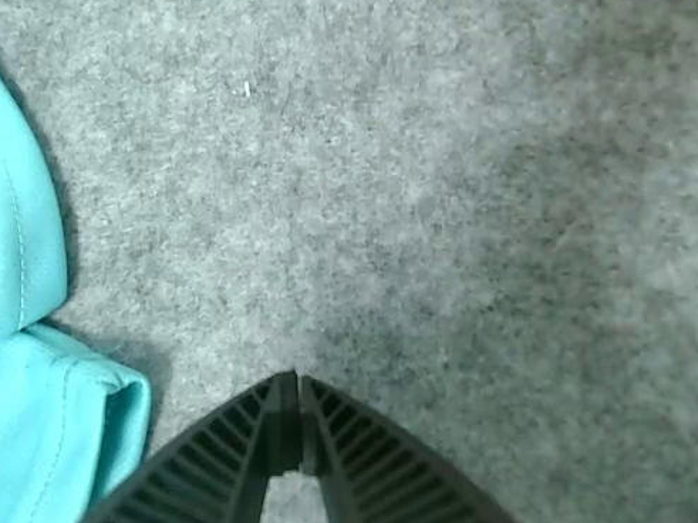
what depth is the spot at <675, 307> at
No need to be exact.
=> 14 centimetres.
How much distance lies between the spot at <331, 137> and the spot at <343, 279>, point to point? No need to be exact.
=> 3 centimetres.
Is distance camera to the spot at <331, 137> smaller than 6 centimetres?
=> Nope.
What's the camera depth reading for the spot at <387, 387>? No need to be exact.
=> 14 centimetres.
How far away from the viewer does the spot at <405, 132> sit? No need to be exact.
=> 15 centimetres.
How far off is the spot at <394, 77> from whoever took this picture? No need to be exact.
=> 16 centimetres.
